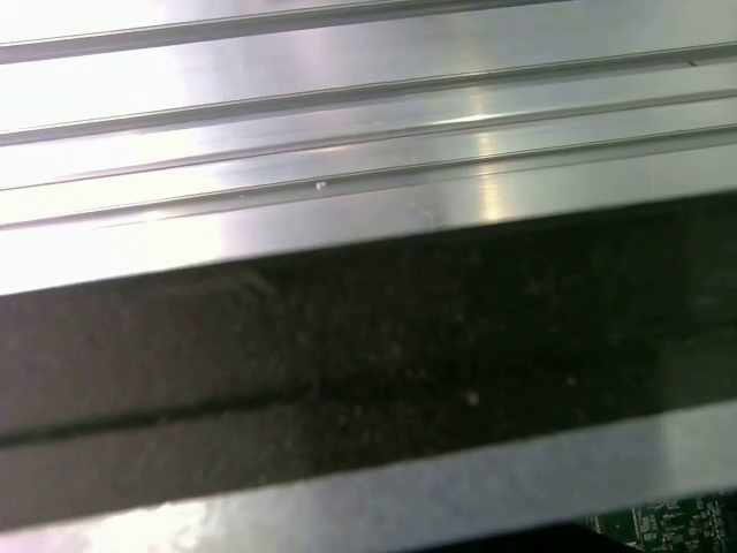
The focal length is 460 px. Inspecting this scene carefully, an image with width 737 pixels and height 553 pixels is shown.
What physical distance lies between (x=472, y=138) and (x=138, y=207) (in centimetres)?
15.4

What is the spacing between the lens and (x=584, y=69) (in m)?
0.215

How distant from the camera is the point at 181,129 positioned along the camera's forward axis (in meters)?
0.203

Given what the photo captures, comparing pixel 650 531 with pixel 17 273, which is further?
pixel 17 273

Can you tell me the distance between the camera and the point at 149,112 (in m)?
0.202

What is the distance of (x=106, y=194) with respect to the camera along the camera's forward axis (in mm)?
199

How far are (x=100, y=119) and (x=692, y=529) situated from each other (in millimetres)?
298

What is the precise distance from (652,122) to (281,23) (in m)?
0.180

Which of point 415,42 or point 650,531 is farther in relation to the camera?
point 415,42

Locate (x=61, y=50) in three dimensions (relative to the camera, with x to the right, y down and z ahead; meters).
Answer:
(-0.137, -0.103, 0.201)

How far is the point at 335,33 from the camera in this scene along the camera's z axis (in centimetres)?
20.8

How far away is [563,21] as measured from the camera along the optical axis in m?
0.214

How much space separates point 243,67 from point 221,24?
0.022 metres

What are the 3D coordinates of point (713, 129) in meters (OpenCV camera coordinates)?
(0.166, -0.074, 0.218)

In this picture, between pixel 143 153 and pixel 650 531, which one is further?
pixel 143 153

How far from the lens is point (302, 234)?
0.668 feet

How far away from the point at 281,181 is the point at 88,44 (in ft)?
0.349

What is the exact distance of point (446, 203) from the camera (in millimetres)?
207

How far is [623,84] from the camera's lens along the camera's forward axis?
0.215 m

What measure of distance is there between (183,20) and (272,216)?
9.8 centimetres

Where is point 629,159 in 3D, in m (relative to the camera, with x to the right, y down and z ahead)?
(0.124, -0.058, 0.214)
